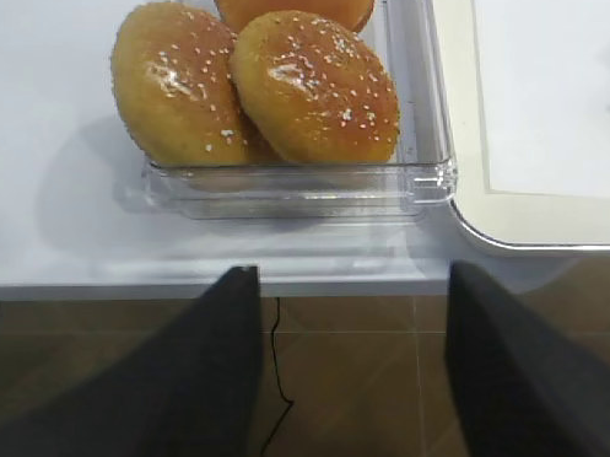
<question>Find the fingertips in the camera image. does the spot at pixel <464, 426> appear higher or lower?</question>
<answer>lower</answer>
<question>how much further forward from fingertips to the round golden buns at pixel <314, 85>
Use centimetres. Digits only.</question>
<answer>16.0</answer>
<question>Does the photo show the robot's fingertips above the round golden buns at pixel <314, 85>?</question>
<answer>no</answer>
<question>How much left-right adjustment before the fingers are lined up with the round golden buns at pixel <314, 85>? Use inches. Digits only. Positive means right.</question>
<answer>-0.6</answer>
